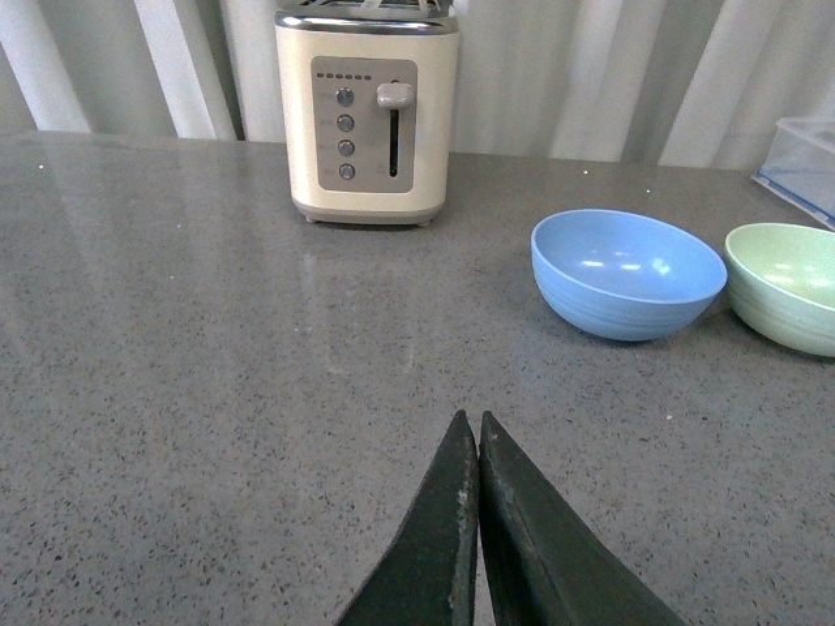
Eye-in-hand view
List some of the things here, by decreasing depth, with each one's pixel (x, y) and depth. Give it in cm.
- clear plastic container: [799, 167]; 61.7 cm
- light green bowl: [780, 283]; 42.0 cm
- blue bowl: [612, 274]; 41.9 cm
- cream toaster: [367, 88]; 41.4 cm

